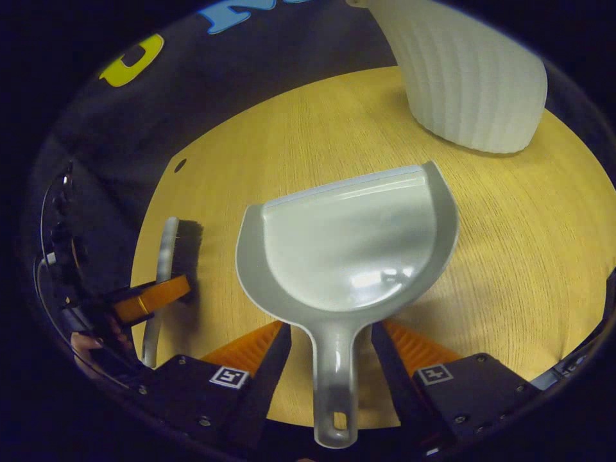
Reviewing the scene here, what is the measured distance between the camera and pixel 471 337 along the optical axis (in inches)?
3.78

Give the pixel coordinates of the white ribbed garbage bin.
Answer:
[470, 83]

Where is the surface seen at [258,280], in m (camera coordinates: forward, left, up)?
(0.165, 0.041, -0.045)

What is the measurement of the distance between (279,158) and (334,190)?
4.67 inches

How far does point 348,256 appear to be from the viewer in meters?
0.16

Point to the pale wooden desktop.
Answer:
[528, 256]

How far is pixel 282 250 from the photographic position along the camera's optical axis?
18.5 cm

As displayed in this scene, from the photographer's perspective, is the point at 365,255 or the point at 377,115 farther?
the point at 377,115

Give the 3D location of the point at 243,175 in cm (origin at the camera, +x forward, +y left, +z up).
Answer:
(28.0, 9.1, 9.0)

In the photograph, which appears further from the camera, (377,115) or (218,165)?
(218,165)

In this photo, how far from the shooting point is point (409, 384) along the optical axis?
5.7 cm

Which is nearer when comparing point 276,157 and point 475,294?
point 475,294

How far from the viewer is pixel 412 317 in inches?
4.88

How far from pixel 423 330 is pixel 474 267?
65mm

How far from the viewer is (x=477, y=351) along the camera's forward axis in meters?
0.09

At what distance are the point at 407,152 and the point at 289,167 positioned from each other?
135 mm

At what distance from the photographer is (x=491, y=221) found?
0.406 feet

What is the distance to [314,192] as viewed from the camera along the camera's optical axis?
19.0 centimetres

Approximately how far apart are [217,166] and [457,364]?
40.3cm
